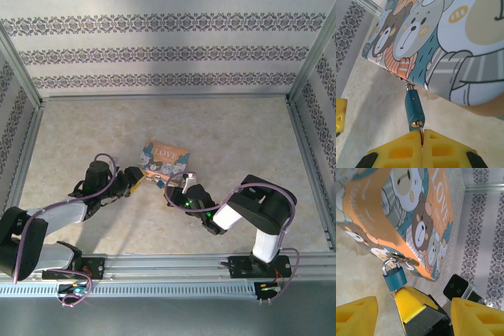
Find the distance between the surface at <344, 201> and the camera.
0.098 m
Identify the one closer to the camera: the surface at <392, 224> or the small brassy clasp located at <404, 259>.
the surface at <392, 224>
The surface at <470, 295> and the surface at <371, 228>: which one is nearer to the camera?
the surface at <371, 228>
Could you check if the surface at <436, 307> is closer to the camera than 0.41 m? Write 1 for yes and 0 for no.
1
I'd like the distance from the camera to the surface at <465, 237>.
0.776 m
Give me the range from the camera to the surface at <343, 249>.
0.143 m
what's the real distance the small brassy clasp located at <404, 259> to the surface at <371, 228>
0.055 m
